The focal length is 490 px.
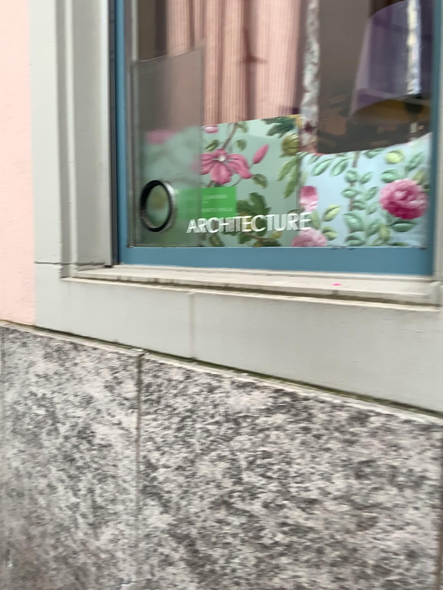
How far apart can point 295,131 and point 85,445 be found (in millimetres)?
905

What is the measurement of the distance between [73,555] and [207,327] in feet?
2.42

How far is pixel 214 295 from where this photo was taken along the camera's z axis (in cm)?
91

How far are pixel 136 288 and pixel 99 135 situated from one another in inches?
19.5

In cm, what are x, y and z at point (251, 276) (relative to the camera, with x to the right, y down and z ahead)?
(6, -2, 92)

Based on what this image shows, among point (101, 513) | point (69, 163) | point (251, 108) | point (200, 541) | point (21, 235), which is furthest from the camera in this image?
point (251, 108)

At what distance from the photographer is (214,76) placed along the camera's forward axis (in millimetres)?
1481

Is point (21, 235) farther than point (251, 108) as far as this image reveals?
No

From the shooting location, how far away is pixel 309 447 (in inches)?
30.3

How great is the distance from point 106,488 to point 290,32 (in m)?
1.24

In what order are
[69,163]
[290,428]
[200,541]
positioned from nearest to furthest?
[290,428] < [200,541] < [69,163]

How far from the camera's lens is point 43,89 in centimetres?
124

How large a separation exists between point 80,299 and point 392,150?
77 cm

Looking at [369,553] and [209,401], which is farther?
[209,401]

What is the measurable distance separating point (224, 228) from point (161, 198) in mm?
239

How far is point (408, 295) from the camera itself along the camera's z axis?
0.71 m

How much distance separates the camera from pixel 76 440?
46.8 inches

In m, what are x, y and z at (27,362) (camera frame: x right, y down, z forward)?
(-0.52, 0.20, 1.32)

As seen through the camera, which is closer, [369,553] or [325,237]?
[369,553]

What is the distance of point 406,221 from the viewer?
34.7 inches

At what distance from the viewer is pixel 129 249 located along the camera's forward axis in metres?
1.33

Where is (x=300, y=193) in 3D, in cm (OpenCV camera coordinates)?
(17, -20, 105)

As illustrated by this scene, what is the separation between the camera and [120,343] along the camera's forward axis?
1098mm
